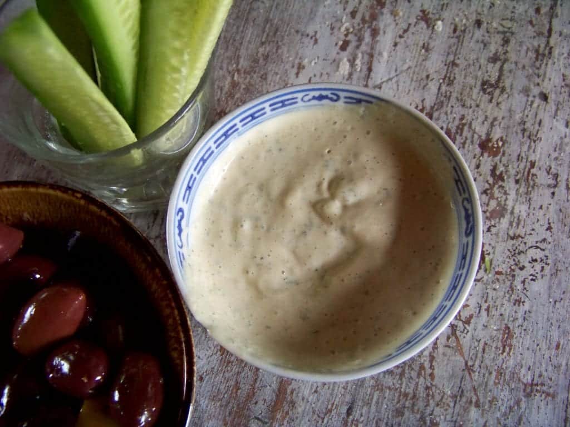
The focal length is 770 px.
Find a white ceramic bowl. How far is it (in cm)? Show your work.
Pixel: (317, 101)
Edge pixels: (200, 140), (474, 274)
Apparent span = √((474 − 200)² + (274 − 140)²) = 305 px
Real span ≈ 10.2 cm
Depth = focal length × real span / apparent span = 770 × 10.2 / 305 = 25.8 cm
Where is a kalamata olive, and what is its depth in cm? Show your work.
Pixel: (48, 317)
Edge pixels: (14, 346), (82, 290)
Apparent span = √((82 − 14)² + (346 − 290)²) = 88 px
Real span ≈ 2.8 cm
Depth = focal length × real span / apparent span = 770 × 2.8 / 88 = 24.5 cm
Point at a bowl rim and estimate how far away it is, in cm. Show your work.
Pixel: (469, 273)
Edge pixels: (207, 132), (453, 316)
Apparent span = √((453 − 207)² + (316 − 132)²) = 307 px
Real span ≈ 10.0 cm
Depth = focal length × real span / apparent span = 770 × 10.0 / 307 = 25.1 cm
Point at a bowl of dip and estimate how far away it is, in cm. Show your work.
Pixel: (324, 231)
Edge pixels: (166, 231), (481, 233)
Apparent span = √((481 − 166)² + (233 − 231)²) = 315 px
Real span ≈ 10.7 cm
Depth = focal length × real span / apparent span = 770 × 10.7 / 315 = 26.2 cm
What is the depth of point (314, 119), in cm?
27.5
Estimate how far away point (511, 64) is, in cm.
31.8
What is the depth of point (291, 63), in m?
0.319
